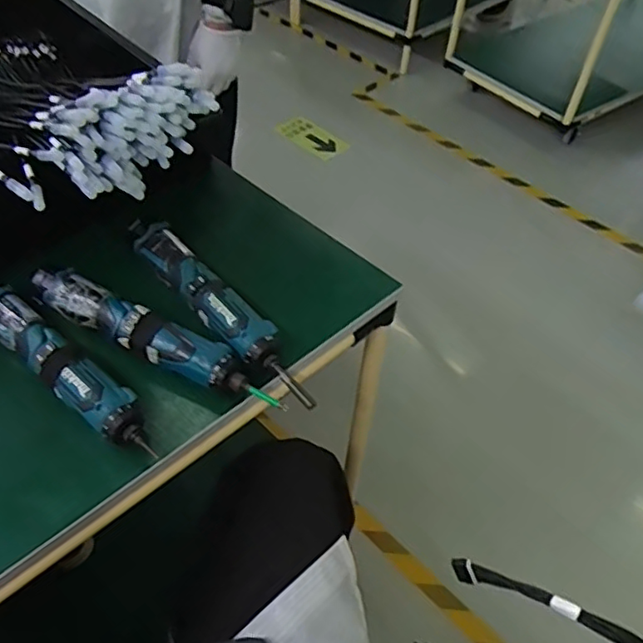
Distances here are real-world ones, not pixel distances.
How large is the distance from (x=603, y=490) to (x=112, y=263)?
215.9cm

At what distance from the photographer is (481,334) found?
2283 mm

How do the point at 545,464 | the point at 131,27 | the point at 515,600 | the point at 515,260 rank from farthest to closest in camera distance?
the point at 545,464, the point at 515,260, the point at 515,600, the point at 131,27

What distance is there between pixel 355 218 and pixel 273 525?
4.878ft

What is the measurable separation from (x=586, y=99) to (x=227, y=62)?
1.327m

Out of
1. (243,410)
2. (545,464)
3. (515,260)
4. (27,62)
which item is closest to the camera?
(243,410)

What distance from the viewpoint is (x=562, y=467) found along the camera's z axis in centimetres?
236.1

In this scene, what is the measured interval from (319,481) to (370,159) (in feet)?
4.959

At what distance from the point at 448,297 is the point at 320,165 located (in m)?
0.655

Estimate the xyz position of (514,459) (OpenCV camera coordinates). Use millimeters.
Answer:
(757, 548, 2429)

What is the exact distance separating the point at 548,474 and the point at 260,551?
1.959 metres

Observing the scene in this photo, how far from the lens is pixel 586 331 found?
7.194 feet

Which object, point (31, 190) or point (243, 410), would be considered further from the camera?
point (243, 410)

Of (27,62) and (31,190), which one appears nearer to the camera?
(31,190)

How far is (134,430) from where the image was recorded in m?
0.520

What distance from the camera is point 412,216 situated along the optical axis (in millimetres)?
2084

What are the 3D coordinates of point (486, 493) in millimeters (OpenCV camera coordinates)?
(678, 715, 2530)

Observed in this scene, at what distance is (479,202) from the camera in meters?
2.058

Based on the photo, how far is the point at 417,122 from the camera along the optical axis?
2.201m

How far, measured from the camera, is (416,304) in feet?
7.417

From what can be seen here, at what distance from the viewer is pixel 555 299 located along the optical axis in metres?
2.173

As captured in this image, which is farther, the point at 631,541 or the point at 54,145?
the point at 631,541

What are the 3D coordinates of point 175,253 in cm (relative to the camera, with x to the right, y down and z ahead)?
(-15.9, -7.3, 65.4)
